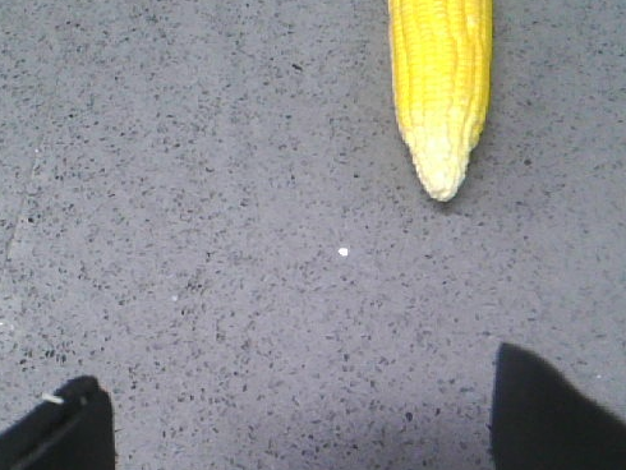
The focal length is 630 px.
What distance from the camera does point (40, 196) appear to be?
0.959ft

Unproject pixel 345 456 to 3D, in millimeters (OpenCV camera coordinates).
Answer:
(12, 85, 241)

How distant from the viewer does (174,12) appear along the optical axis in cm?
35.3

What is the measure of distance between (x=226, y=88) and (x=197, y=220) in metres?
0.080

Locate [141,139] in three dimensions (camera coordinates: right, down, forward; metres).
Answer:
(-0.085, -0.047, 0.310)

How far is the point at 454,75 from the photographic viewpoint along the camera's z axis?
283mm

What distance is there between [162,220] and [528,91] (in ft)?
0.649

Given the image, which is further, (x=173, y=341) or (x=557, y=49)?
(x=557, y=49)

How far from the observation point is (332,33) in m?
0.349

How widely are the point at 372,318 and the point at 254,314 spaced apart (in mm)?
50

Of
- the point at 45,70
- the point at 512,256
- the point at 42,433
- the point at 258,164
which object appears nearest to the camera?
the point at 42,433

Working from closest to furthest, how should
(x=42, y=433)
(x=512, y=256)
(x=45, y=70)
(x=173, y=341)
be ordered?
(x=42, y=433) → (x=173, y=341) → (x=512, y=256) → (x=45, y=70)

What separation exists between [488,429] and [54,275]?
0.192m

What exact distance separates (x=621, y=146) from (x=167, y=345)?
23.6 cm

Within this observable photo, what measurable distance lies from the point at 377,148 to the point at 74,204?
0.482 feet

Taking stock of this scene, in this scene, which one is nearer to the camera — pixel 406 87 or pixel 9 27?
pixel 406 87

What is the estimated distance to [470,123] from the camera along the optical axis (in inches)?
11.03

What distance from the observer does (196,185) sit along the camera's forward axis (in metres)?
0.298

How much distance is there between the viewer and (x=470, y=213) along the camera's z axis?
29.5 centimetres

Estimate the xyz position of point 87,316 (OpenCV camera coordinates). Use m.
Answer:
(-0.096, 0.034, 0.265)

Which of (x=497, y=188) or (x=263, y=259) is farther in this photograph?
(x=497, y=188)

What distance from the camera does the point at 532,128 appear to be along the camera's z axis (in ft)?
1.052

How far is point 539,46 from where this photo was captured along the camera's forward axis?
34.8 centimetres
